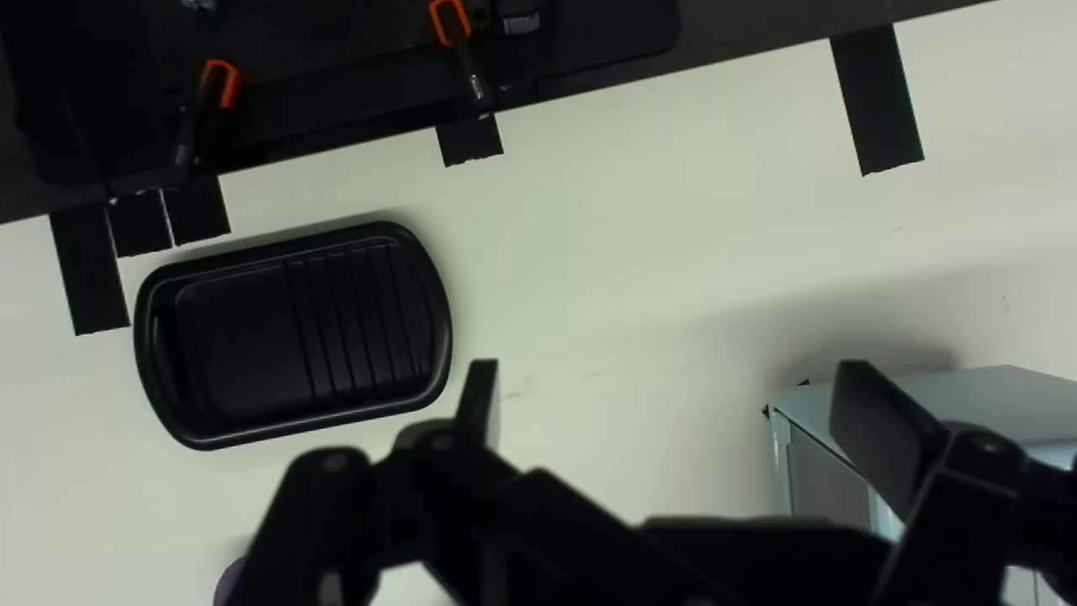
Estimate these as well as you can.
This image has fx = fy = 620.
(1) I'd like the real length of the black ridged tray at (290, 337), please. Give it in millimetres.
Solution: 258 millimetres
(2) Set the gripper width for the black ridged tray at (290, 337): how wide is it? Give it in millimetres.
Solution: 156 millimetres
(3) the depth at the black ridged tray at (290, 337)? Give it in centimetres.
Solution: 51.9 centimetres
